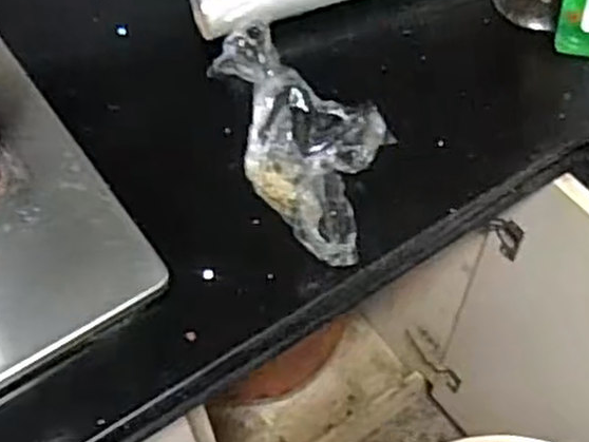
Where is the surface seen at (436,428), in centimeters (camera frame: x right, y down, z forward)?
(23.3, 34.0, 128.2)

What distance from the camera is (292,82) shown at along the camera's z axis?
667mm

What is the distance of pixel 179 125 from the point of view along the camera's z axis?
0.661 m

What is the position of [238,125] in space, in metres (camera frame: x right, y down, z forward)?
(-0.044, -0.078, 0.664)

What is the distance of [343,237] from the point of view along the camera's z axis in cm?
59.3

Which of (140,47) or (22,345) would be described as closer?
(22,345)

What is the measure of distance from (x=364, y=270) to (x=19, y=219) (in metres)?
0.255

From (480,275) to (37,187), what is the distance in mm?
519

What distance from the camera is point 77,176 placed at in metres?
0.624

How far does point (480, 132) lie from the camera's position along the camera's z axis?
676 millimetres

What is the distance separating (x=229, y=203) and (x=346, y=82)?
15.9cm

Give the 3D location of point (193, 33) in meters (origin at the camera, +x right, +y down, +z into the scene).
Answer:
(-0.086, -0.163, 0.717)

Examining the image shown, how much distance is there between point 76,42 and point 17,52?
0.158 feet

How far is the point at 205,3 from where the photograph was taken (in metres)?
0.677

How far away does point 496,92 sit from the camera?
27.30 inches

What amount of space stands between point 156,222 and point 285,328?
4.95 inches

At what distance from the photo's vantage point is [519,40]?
0.712 m

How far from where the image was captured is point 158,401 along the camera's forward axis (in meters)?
0.548

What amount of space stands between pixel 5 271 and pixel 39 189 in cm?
7.3

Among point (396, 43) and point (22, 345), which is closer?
point (22, 345)
